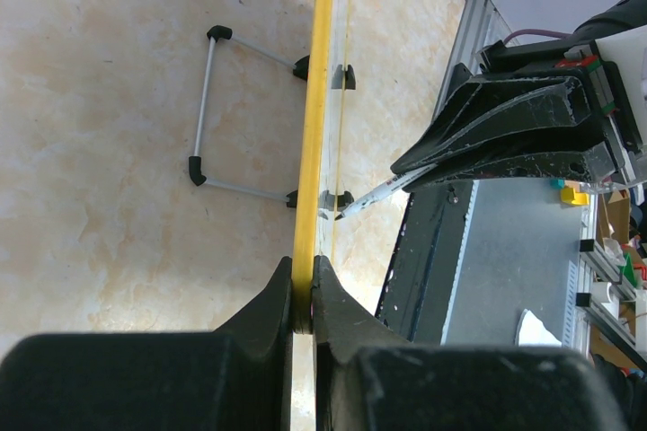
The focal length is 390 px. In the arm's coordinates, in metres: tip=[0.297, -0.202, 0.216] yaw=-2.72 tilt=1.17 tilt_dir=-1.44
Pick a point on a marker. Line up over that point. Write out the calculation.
Marker: pixel (394, 184)
Going straight down, the gripper lands at: (166, 282)
Gap right in the image ≈ 0.116 m
Gap up in the image ≈ 0.066 m
Image right, in the arm's axes = (cos(yaw), sin(yaw)) = (cos(-2.72), sin(-2.72)) = (-0.912, -0.409)
Image up, in the arm's axes = (-sin(yaw), cos(yaw)) = (0.409, -0.912)
Move = gap right × image right + gap up × image up = 0.116 × (-0.912, -0.409) + 0.066 × (0.409, -0.912) = (-0.079, -0.108) m
Goal = tip + move = (0.297, -0.202) + (-0.079, -0.108) = (0.218, -0.310) m
Length of the move = √((-0.079)² + (-0.108)²) = 0.134 m
Lined up to begin with (within 0.02 m)? 0.134 ≥ 0.02, so no
